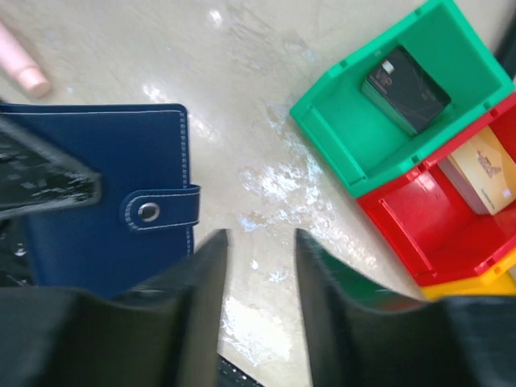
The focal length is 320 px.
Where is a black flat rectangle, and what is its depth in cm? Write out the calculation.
Position in the image: (405, 78)
Edge pixels: (378, 65), (433, 120)
Size in the image = √((433 - 378)² + (120 - 65)²) = 78 px
Real size ≈ 8.6 cm
Depth = focal length · real size / size in the image = 320 · 8.6 / 78 = 35.3 cm
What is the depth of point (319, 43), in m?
0.375
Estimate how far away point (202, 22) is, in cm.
37.1
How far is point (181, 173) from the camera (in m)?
0.163
